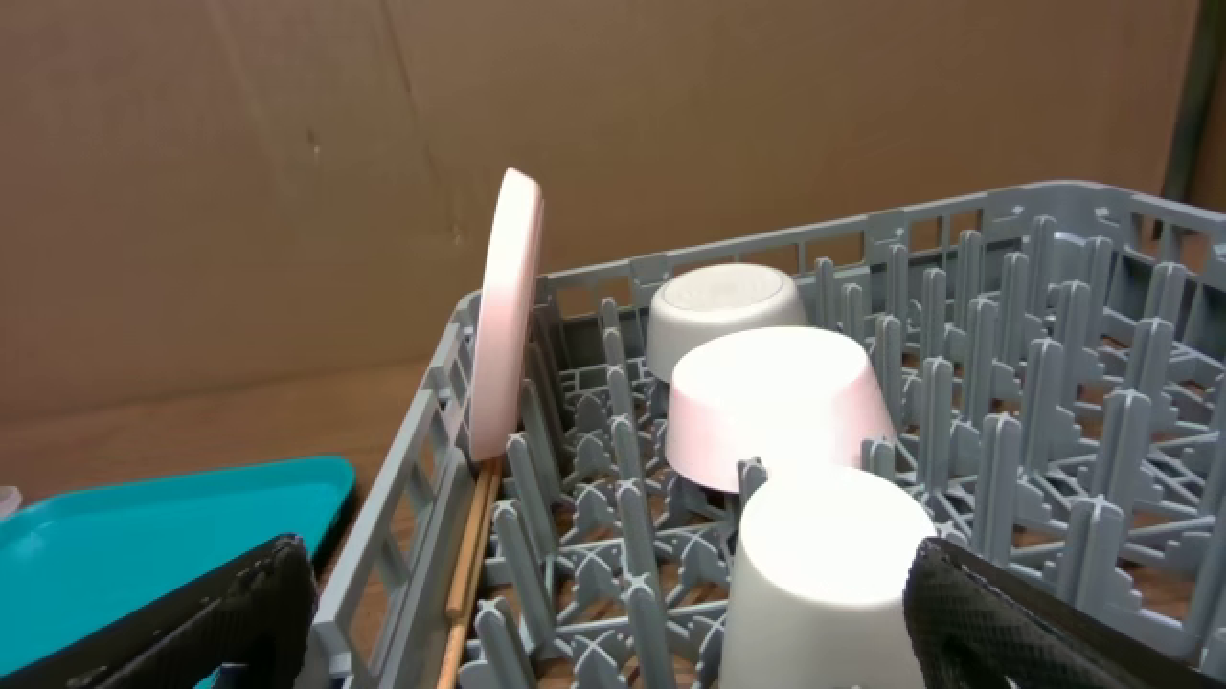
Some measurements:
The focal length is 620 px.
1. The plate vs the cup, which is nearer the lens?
The cup
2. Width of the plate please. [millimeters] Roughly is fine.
26 mm
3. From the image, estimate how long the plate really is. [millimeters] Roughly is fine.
157 mm
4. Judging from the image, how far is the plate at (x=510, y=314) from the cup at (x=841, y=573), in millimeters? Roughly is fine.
195 mm
